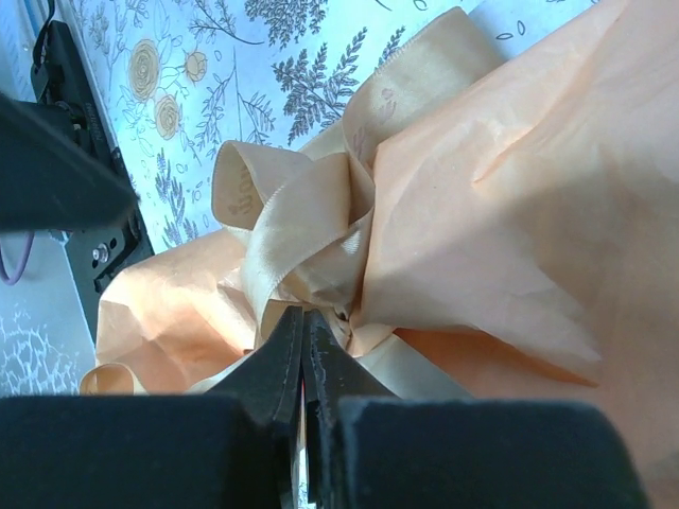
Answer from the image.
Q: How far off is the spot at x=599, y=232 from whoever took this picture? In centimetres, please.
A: Roughly 11.2 centimetres.
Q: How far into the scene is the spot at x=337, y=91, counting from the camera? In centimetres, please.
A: Roughly 20.2 centimetres.
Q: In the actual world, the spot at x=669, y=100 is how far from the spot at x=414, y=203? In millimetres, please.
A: Roughly 62 millimetres.
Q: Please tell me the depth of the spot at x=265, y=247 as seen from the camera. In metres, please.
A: Roughly 0.145 metres.
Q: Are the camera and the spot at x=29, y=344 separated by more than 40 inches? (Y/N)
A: N.
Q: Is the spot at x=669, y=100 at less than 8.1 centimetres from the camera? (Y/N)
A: N.
